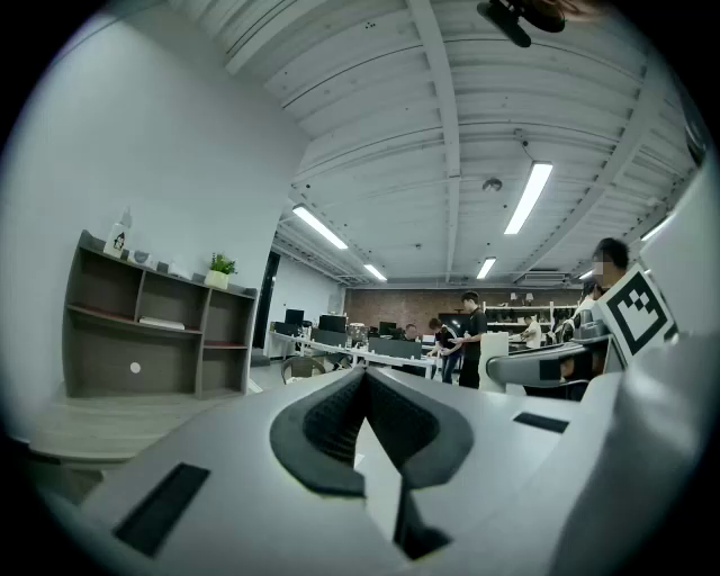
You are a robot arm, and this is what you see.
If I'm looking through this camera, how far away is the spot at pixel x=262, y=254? 1009 millimetres.
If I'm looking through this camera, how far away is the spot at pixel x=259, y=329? 3523 millimetres.
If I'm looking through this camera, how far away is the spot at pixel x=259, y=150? 890 millimetres.
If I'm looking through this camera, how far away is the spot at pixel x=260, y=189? 952 millimetres.
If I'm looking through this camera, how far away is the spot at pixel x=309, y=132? 1297 millimetres.
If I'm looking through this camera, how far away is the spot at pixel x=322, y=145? 1459 millimetres.
